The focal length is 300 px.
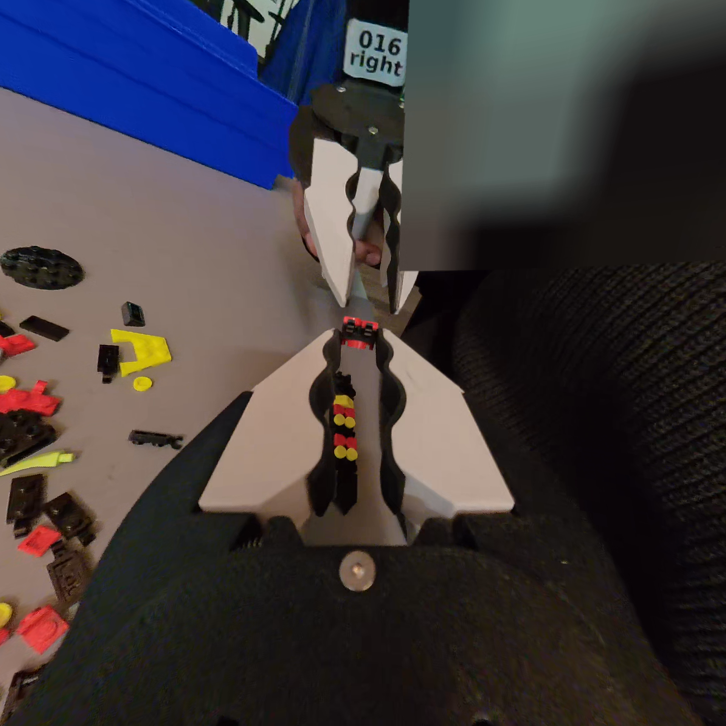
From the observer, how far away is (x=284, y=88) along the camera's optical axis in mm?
1453

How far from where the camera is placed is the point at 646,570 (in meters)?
0.13

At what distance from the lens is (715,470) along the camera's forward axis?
0.11 m

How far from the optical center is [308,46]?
4.556 feet

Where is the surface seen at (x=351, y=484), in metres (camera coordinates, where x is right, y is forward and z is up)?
(-0.007, 0.185, -0.074)

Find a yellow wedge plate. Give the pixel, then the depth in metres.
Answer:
(143, 349), 0.172 metres

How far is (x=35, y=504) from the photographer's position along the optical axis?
0.371ft

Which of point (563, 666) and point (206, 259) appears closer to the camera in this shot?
point (563, 666)

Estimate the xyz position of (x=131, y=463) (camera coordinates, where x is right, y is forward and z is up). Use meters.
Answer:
(-0.106, 0.139, -0.046)

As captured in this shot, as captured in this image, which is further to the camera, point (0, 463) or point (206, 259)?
point (206, 259)

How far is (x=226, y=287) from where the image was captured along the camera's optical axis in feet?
0.80

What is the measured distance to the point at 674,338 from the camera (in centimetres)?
12.6

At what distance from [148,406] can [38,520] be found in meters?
0.06

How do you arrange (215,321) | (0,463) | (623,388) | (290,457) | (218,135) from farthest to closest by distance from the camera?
(218,135) → (215,321) → (623,388) → (0,463) → (290,457)

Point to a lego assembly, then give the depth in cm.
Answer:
[359, 333], 13.8 cm

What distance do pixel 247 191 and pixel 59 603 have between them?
0.40 metres

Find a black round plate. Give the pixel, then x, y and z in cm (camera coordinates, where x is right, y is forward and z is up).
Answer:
[42, 268], at (-18.0, 17.1, 5.3)

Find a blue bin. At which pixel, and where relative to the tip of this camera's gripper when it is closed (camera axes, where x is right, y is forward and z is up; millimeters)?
(157, 86), offset (-191, 130, 242)

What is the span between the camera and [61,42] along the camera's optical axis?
242mm

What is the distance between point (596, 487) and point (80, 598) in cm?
22.0

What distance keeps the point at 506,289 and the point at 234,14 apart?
3.28 metres
